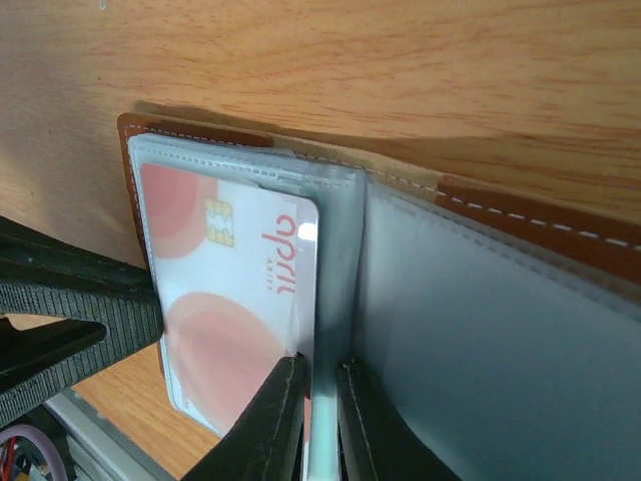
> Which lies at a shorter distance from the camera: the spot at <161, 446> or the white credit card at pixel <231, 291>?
The white credit card at pixel <231, 291>, by the look of it.
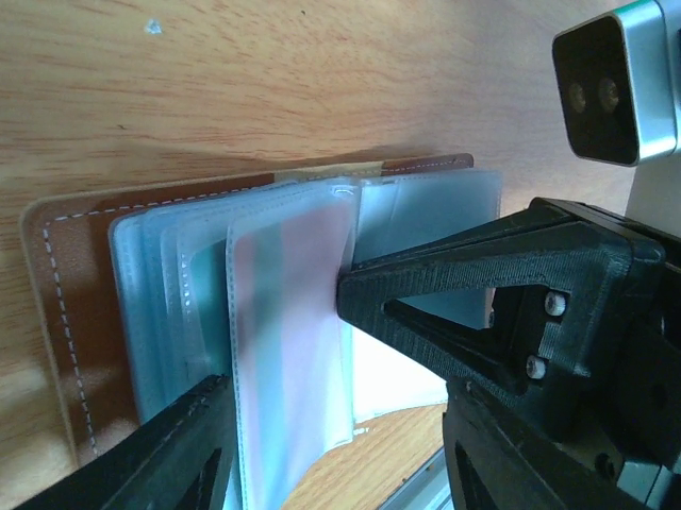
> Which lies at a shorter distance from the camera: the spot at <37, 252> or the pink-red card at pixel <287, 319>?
The spot at <37, 252>, by the look of it.
